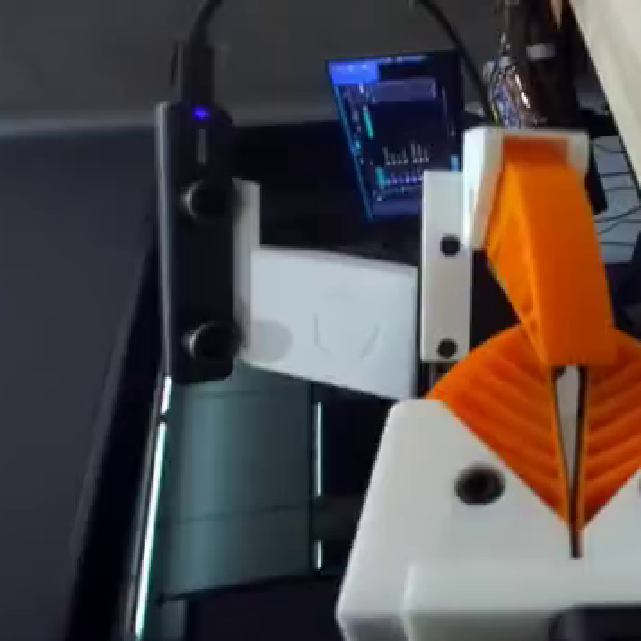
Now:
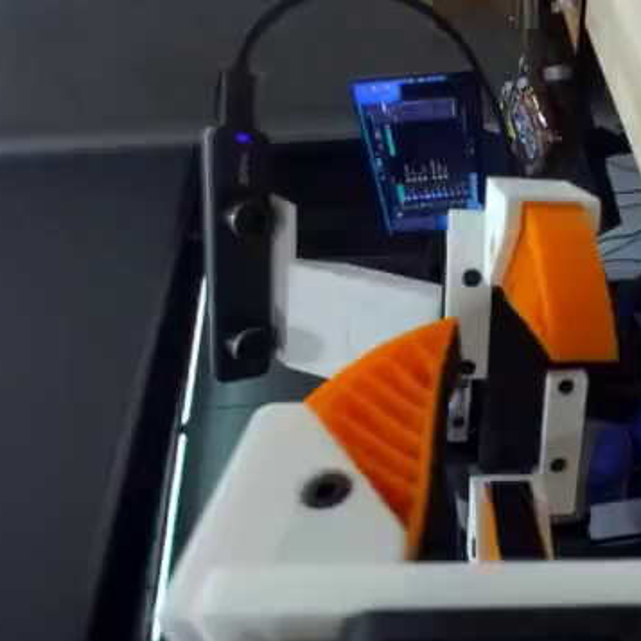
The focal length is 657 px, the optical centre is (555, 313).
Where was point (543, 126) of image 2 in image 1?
[526, 107]
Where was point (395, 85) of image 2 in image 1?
[373, 64]
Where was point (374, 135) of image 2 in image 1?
[351, 117]
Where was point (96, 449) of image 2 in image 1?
[66, 440]
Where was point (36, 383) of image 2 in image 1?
[2, 372]
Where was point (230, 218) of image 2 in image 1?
[186, 199]
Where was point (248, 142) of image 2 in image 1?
[207, 118]
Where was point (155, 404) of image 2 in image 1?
[127, 393]
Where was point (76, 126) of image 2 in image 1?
[40, 106]
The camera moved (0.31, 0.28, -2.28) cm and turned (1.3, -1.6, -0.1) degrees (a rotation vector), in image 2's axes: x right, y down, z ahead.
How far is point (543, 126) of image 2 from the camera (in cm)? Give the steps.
In image 1: (526, 107)
Lens distortion: small
With the camera's turn undone = (526, 107) rotated by (-1.3, 1.6, 0.1) degrees = (545, 123)
Shift in y = 123 - 126 = -3 px, too small to triangulate
Depth ≈ 88.5 cm
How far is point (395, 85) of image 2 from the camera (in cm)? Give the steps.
In image 1: (373, 64)
Lens distortion: small
With the camera's turn undone = (373, 64) rotated by (-1.3, 1.6, 0.1) degrees = (394, 82)
Shift in y = 82 - 85 = -3 px, too small to triangulate
Depth ≈ 175.3 cm
